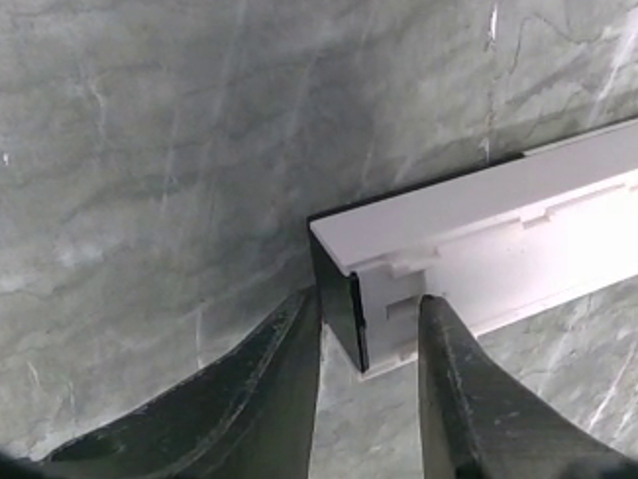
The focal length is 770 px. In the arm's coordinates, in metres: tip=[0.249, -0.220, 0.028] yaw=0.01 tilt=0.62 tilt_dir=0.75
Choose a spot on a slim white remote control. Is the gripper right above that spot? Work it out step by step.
Slim white remote control: at (560, 224)
Where the gripper would land: (369, 310)
Gap right in the picture ~ 0.039 m
Gap up in the picture ~ 0.013 m
Picture right, in the arm's axes = (cos(yaw), sin(yaw)) = (cos(0.01), sin(0.01)) = (1.000, 0.010)
Picture up, in the arm's axes = (-sin(yaw), cos(yaw)) = (-0.010, 1.000)
Move = gap right * picture right + gap up * picture up = 0.039 * (1.000, 0.010) + 0.013 * (-0.010, 1.000) = (0.039, 0.013) m
Goal = tip + move = (0.249, -0.220) + (0.039, 0.013) = (0.288, -0.207) m
Length of the move = sqrt(0.039**2 + 0.013**2) = 0.041 m
Lined up (within 0.02 m)? 0.041 >= 0.02, so no
